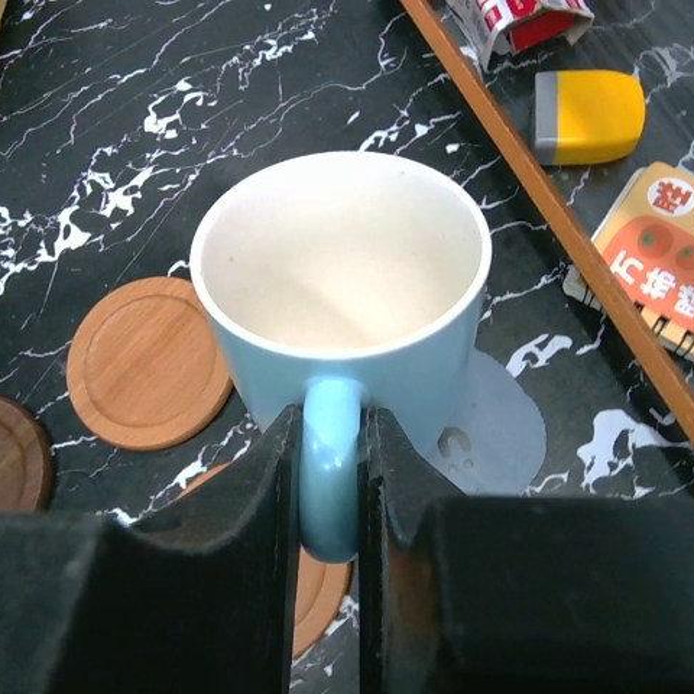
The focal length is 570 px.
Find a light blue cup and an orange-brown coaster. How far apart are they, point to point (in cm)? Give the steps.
Light blue cup: at (339, 266), depth: about 19.5 cm
Orange-brown coaster: at (149, 379), depth: about 28.3 cm
Offset in the image plane: about 10.8 cm
Depth offset = 28.3 - 19.5 = 8.8 cm
Straight-line distance = sqrt(offset in the image plane^2 + depth offset^2) = sqrt(10.8^2 + 8.8^2) = 13.9 cm
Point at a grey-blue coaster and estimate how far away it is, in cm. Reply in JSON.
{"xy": [489, 451], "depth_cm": 26.0}
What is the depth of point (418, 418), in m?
0.158
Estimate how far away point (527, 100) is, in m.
0.311
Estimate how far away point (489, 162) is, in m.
0.304
